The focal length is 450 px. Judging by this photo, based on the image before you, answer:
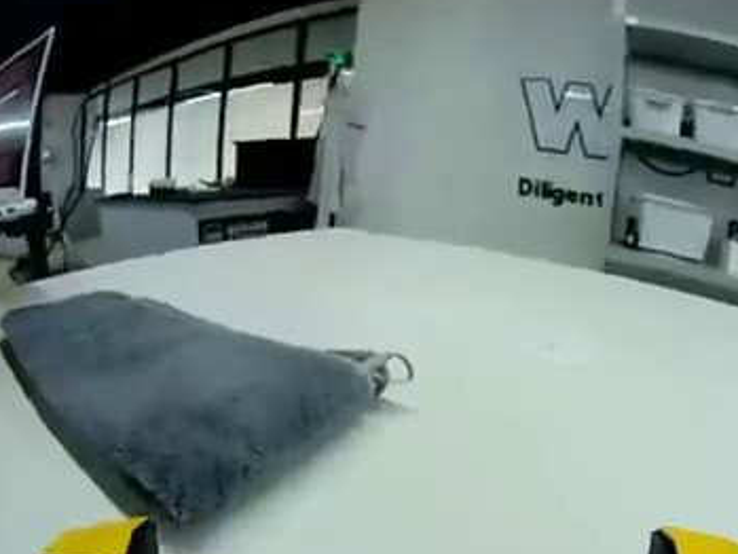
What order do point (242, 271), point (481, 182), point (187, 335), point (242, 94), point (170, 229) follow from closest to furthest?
point (187, 335) < point (242, 271) < point (170, 229) < point (481, 182) < point (242, 94)

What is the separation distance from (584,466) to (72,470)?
30.1cm

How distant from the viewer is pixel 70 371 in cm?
24.7

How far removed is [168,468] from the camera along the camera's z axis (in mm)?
164

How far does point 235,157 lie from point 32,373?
434.6 cm

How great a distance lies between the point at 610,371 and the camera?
1.235 ft

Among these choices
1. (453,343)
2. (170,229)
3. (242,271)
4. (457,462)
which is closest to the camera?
(457,462)

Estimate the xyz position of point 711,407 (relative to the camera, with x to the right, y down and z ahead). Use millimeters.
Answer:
(305, 107, 301)

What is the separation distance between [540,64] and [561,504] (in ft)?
9.040

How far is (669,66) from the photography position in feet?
6.398

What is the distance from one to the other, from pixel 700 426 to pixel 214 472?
348 mm

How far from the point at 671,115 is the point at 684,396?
1.968 metres

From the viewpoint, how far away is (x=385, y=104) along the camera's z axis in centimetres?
277.2

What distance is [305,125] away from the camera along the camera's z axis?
3925 mm

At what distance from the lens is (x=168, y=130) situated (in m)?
4.914

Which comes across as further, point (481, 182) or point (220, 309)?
point (481, 182)

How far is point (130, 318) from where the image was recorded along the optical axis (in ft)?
1.136

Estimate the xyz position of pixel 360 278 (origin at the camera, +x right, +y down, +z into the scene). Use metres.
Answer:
(-0.013, 0.002, 0.678)

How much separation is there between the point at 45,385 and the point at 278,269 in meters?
0.486

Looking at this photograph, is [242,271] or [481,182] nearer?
[242,271]

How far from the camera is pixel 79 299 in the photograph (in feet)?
1.313

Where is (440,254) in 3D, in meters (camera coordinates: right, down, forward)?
(0.149, -0.047, 0.924)

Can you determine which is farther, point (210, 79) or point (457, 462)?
point (210, 79)
